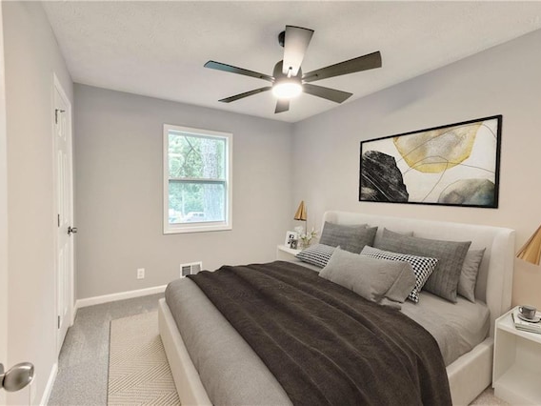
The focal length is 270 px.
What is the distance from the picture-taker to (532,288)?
2.07 meters

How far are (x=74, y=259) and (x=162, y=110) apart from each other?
2035 mm

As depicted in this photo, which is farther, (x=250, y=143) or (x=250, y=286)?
(x=250, y=143)

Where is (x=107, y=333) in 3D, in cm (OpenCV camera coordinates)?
(-157, 125, 258)

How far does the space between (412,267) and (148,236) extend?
9.79ft

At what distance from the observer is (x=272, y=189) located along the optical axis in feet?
14.6

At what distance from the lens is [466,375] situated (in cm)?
173

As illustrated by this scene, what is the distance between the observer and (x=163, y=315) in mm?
2265

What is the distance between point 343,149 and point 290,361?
2.95m

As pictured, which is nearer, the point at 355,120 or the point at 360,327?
the point at 360,327

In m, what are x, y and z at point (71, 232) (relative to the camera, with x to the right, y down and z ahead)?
(-1.94, 0.28, 2.62)

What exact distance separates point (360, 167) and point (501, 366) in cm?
222

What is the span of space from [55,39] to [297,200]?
11.4ft

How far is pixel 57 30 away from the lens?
197 cm

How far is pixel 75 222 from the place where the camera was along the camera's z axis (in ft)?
9.72

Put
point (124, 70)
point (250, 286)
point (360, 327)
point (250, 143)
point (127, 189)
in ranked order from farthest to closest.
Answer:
point (250, 143)
point (127, 189)
point (124, 70)
point (250, 286)
point (360, 327)

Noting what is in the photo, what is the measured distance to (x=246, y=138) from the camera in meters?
4.14

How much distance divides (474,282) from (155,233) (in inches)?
132

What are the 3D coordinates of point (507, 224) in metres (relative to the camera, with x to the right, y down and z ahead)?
(1.87, 0.17, 2.21)

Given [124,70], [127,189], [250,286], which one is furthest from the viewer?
[127,189]

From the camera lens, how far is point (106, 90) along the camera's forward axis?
312 cm

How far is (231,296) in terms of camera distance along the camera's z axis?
1962 mm
